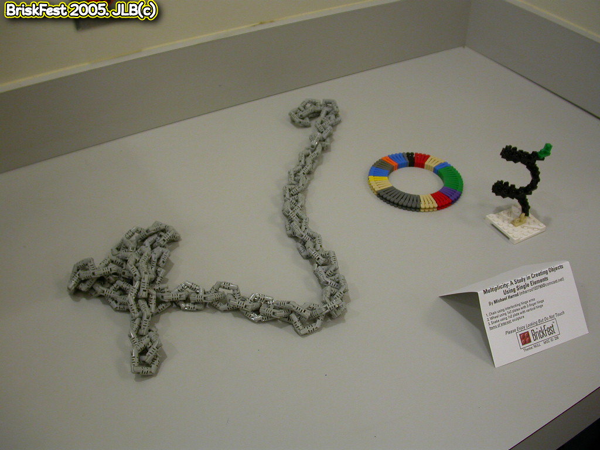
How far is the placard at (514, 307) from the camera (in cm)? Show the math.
Edges: (441, 296), (587, 332)
True span ≈ 14.4 cm
Apparent span = √((587 − 441)² + (332 − 296)²) = 150 px
Focal length ≈ 660 px
Depth = focal length × true span ÷ apparent span = 660 × 14.4 ÷ 150 = 63.4 cm
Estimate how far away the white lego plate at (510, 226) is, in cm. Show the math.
Edges: (486, 216), (545, 228)
True span ≈ 6.9 cm
Apparent span = √((545 − 486)² + (228 − 216)²) = 60 px
Depth = focal length × true span ÷ apparent span = 660 × 6.9 ÷ 60 = 75.9 cm
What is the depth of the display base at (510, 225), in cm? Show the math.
Edges: (486, 216), (545, 229)
True span ≈ 6.9 cm
Apparent span = √((545 − 486)² + (229 − 216)²) = 60 px
Depth = focal length × true span ÷ apparent span = 660 × 6.9 ÷ 60 = 75.9 cm
